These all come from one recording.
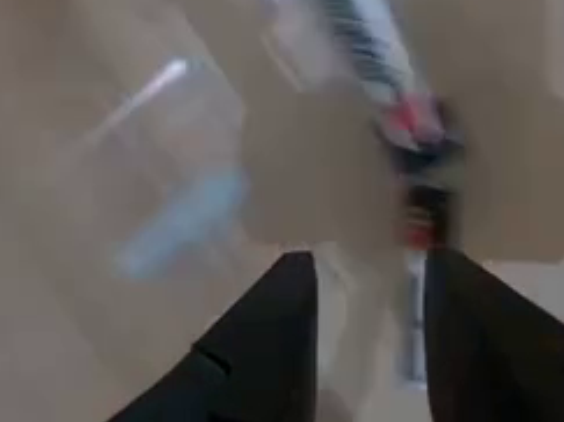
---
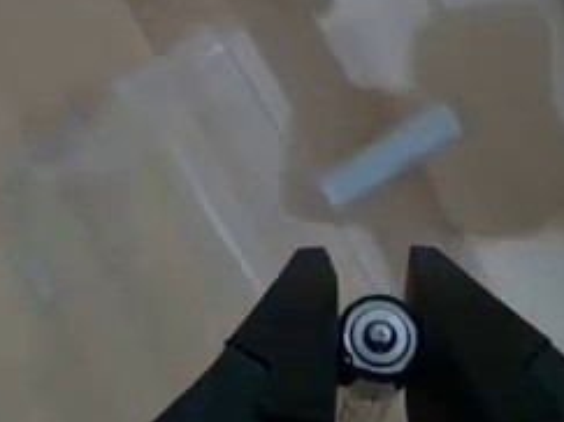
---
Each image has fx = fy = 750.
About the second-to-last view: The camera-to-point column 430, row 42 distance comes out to sixteen centimetres.
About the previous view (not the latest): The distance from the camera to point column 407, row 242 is seventeen centimetres.
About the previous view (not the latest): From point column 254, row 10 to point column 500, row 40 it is five centimetres.
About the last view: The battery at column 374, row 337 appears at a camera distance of nine centimetres.
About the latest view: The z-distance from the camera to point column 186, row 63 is twenty centimetres.
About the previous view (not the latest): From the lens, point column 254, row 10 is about seventeen centimetres away.
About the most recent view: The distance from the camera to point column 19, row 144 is twenty-two centimetres.
